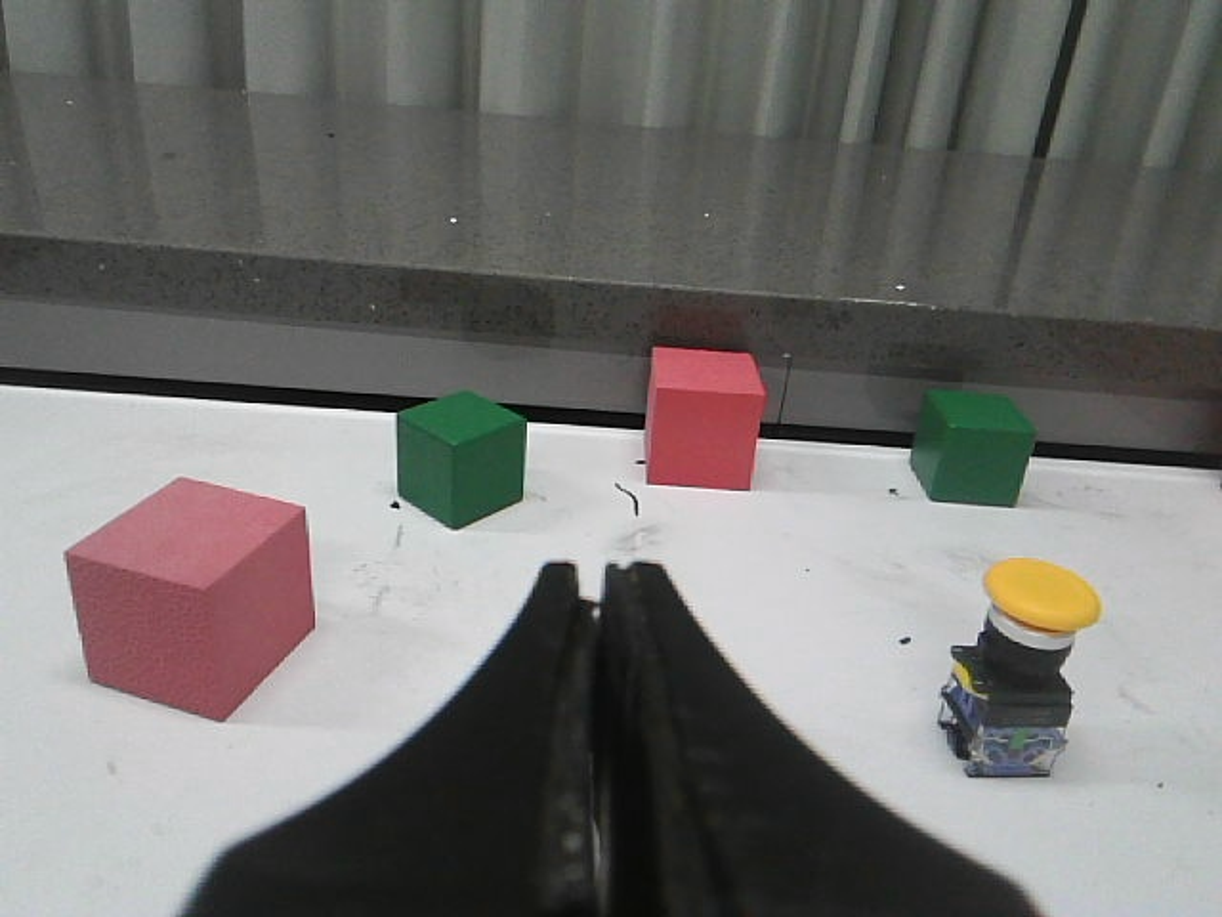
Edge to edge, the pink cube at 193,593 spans 9.3 centimeters.
